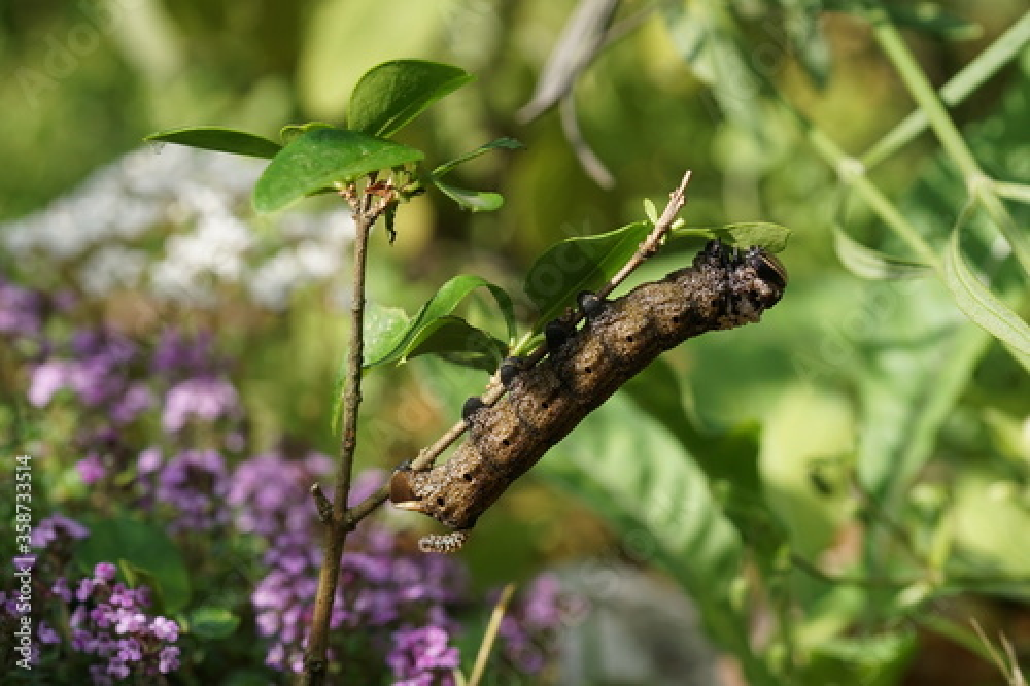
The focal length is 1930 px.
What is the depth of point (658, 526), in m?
0.463
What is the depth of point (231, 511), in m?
0.406
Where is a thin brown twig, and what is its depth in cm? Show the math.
Pixel: (349, 450)
Opposite edges: (316, 684), (369, 194)
Span in the image = sqrt((369 - 316)**2 + (684 - 194)**2) = 493 px
Real span ~ 8.2 cm
Distance = focal length * real span / span in the image = 1930 * 8.2 / 493 = 32.1 cm
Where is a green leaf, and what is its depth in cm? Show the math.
Pixel: (660, 511)
Opposite edges: (588, 417), (773, 682)
Span in the image = sqrt((773 - 588)**2 + (682 - 417)**2) = 323 px
Real span ~ 7.8 cm
Distance = focal length * real span / span in the image = 1930 * 7.8 / 323 = 46.6 cm
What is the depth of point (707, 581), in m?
0.450
